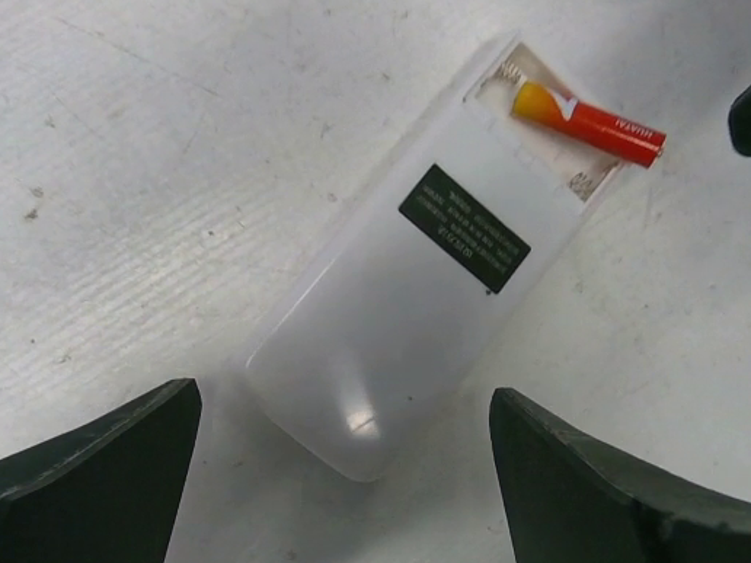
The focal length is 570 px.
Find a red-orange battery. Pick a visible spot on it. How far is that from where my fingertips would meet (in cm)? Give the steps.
Where the fingertips would meet: pixel (341, 398), depth ≈ 14.9 cm
Red-orange battery: pixel (604, 130), depth ≈ 16.2 cm
Ahead = object depth − fingertip depth = 16.2 − 14.9 = 1.3 cm
Right of the fingertips ≈ 7.4 cm
Down from the fingertips ≈ -7.5 cm
Distance = √(ahead² + right² + down²) = √(1.3² + 7.4² + (-7.5)²) = 10.6 cm
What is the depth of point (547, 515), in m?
0.102
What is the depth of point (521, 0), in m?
0.178
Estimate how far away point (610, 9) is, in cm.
18.3
